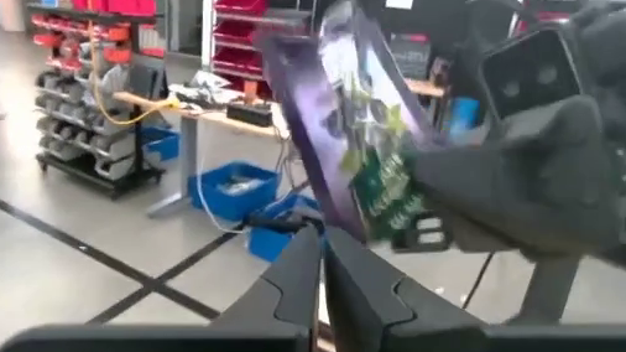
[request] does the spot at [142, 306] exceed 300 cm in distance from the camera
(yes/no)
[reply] no
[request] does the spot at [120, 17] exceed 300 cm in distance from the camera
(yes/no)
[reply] no
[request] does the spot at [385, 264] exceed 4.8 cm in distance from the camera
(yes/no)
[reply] yes
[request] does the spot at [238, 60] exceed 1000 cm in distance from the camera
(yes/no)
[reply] no
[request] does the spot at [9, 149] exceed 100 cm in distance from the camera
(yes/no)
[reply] yes
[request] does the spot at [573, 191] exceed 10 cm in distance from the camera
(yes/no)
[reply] yes
